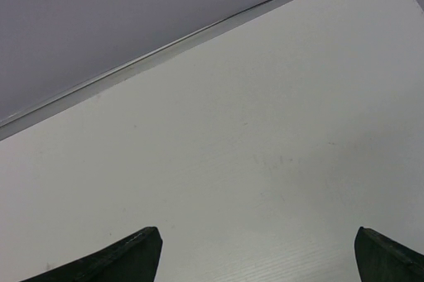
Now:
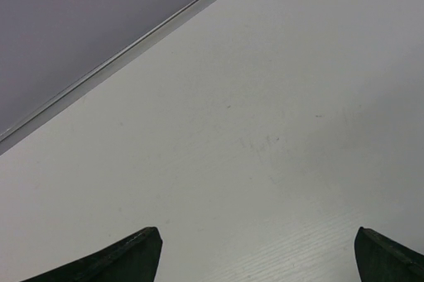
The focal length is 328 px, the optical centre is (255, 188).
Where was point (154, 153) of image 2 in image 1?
[165, 158]
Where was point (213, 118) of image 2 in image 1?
[228, 132]
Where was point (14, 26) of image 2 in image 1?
[43, 18]
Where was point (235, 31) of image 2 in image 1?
[258, 54]
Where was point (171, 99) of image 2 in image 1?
[188, 109]
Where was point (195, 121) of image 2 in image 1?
[211, 132]
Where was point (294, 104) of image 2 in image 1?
[309, 129]
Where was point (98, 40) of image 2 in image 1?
[121, 43]
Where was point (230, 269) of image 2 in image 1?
[233, 278]
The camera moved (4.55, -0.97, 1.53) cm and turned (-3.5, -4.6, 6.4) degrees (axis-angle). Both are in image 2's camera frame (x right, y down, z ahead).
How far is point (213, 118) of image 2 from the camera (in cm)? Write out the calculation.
Same point in image 1: (228, 132)
Lens distortion: small
Without the rotation = (228, 132) rotated by (3.5, 4.6, -6.4) degrees = (247, 113)
Disparity in x = 247 - 213 = 34 px
Pixels from centre = 247 - 255 = -8 px
Depth = (focal length · move right - pixels from centre · move ahead) / disparity = (328 · 4.55 - (-8) · 1.53) / 34 = (1492.4 - (-12.24)) / 34 = 1504.64 / 34 = 44.3 cm
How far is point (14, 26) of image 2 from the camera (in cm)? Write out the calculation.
Same point in image 1: (43, 18)
Lens distortion: small
Without the rotation = (43, 18) rotated by (3.5, 4.6, -6.4) degrees = (55, 24)
Disparity in x = 55 - 14 = 41 px
Pixels from centre = 55 - 255 = -200 px
Depth = (focal length · move right - pixels from centre · move ahead) / disparity = (328 · 4.55 - (-200) · 1.53) / 41 = (1492.4 - (-306)) / 41 = 1798.4 / 41 = 43.9 cm
